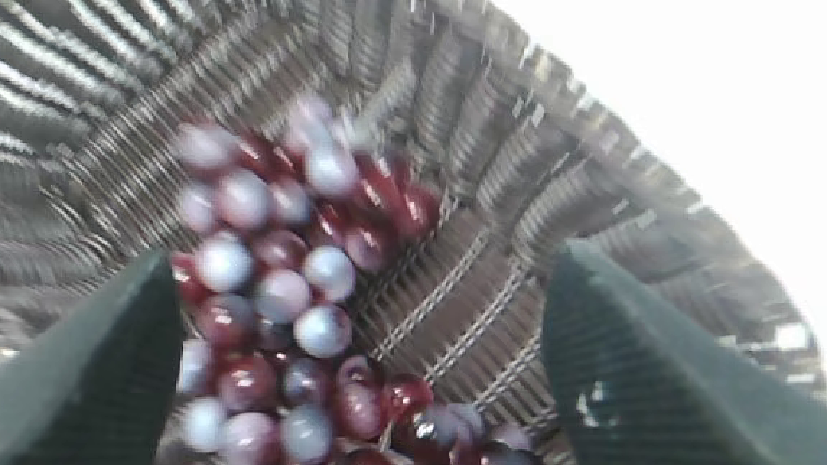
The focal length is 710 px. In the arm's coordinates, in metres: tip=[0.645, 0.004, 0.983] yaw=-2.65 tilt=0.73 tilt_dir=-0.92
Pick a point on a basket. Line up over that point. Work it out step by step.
Basket: at (383, 25)
Where the gripper would land: (418, 343)
Error right in the picture ~ -0.007 m
Error up in the picture ~ 0.117 m
Picture right, in the arm's axes = (cos(yaw), sin(yaw)) = (cos(-2.65), sin(-2.65)) = (-0.882, -0.472)
Picture up, in the arm's axes = (-sin(yaw), cos(yaw)) = (0.472, -0.882)
Move = error right * picture right + error up * picture up = -0.007 * (-0.882, -0.472) + 0.117 * (0.472, -0.882) = (0.061, -0.100) m
New position = tip + move = (0.645, 0.004) + (0.061, -0.100) = (0.706, -0.096) m
Distance to move = sqrt(0.061**2 + (-0.100)**2) = 0.117 m
Lined up to begin with (within 0.02 m)? 0.117 >= 0.02, so no
